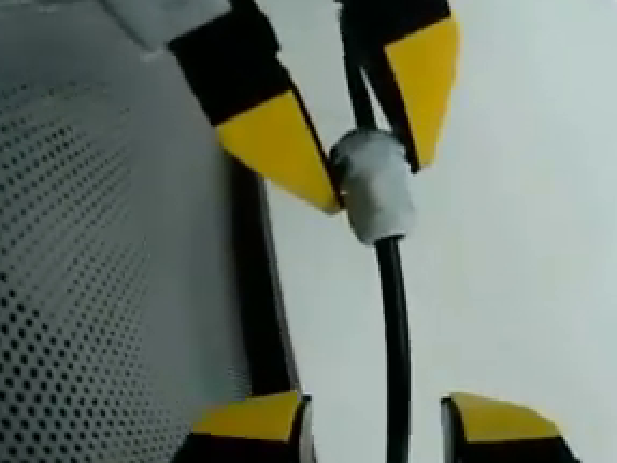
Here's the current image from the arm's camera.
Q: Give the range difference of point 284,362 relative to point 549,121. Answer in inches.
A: -5.7
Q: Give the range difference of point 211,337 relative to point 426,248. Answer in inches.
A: -2.1
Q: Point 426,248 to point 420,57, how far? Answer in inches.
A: 7.9
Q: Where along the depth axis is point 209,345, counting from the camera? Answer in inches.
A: 9.1
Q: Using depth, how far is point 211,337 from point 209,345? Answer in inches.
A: 0.2
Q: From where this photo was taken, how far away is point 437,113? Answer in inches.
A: 4.5
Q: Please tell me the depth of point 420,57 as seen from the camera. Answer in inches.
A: 4.0
